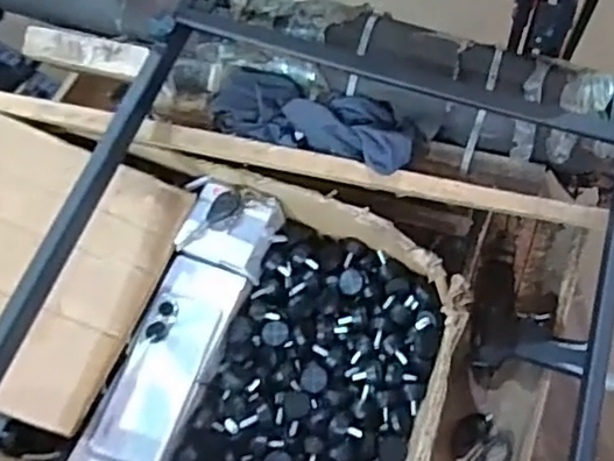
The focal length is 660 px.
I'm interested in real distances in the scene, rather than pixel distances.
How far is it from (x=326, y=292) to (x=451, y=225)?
167 millimetres

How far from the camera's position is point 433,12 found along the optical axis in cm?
207.2

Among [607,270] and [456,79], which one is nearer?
[607,270]

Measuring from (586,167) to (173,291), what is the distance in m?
0.476

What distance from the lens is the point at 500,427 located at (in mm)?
777

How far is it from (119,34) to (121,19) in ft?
0.056

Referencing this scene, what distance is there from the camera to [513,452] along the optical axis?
762 millimetres

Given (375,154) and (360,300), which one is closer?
(375,154)

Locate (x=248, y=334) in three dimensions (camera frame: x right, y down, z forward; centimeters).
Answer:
(-5.6, 10.8, 75.2)

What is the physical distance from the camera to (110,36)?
0.799 m

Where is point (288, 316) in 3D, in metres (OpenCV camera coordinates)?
(-0.015, 0.091, 0.758)

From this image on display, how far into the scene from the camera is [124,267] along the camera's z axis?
738mm

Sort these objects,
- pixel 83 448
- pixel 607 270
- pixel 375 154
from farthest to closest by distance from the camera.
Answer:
pixel 83 448 → pixel 375 154 → pixel 607 270

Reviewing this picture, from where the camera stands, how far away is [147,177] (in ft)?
2.442

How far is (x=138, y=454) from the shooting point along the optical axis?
71.3 cm

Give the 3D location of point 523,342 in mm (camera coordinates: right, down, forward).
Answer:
(254, 132, 757)

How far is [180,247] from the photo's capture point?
29.04 inches

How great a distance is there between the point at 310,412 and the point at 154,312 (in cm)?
19.3

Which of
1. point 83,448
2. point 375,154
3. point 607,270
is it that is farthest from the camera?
point 83,448

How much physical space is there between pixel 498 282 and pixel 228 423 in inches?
13.51

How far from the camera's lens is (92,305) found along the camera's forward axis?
73.6 centimetres

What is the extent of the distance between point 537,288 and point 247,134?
0.410 m

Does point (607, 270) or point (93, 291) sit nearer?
point (607, 270)
